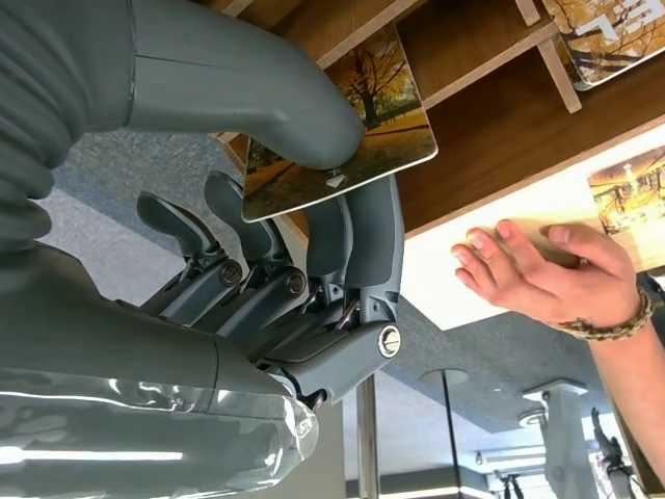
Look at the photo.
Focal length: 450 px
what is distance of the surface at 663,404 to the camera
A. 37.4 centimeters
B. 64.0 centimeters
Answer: A.
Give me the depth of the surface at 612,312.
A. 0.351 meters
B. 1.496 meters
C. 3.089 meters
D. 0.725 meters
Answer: A.
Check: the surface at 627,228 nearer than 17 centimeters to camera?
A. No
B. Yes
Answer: A.
